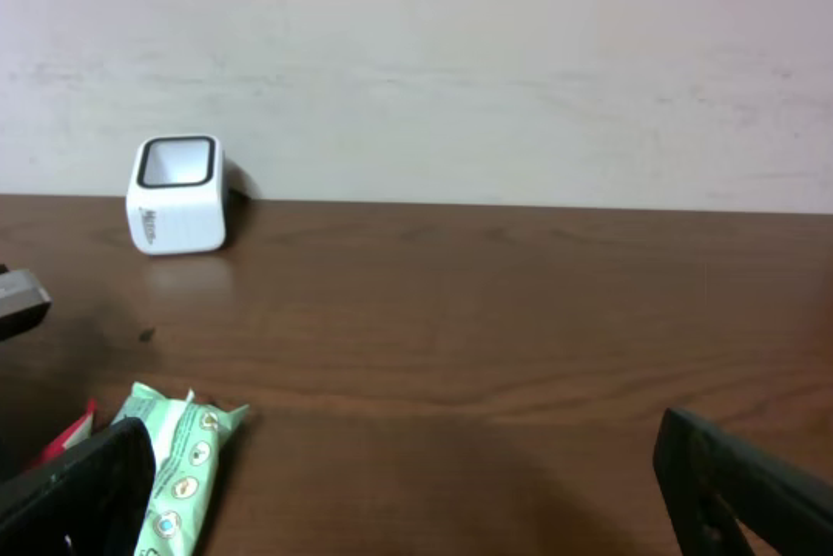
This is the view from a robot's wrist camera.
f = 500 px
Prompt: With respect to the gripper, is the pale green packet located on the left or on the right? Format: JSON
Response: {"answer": "left"}

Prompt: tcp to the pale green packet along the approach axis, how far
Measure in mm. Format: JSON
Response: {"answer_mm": 134}

